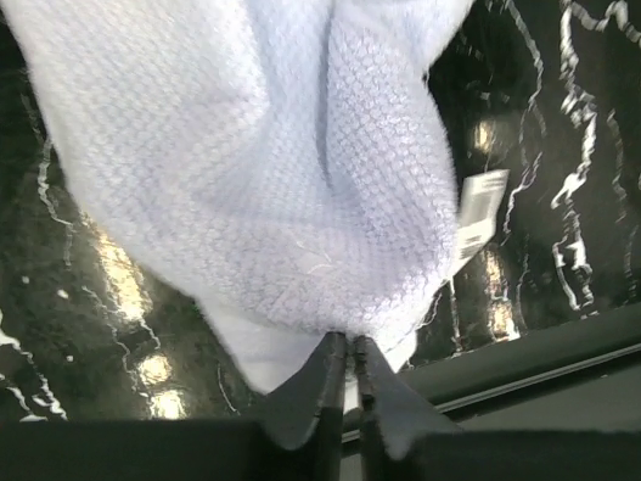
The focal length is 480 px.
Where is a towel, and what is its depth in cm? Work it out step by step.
Position in the image: (251, 138)
Edge pixels: (72, 193), (455, 193)
Span in the image = 455 - 72 = 383 px
Real span ≈ 13.4 cm
Distance = focal length * real span / span in the image = 480 * 13.4 / 383 = 16.8 cm
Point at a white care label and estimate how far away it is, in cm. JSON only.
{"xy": [483, 190], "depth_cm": 24.0}
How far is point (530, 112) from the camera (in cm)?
23.5
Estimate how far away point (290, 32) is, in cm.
18.4
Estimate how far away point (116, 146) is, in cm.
16.0
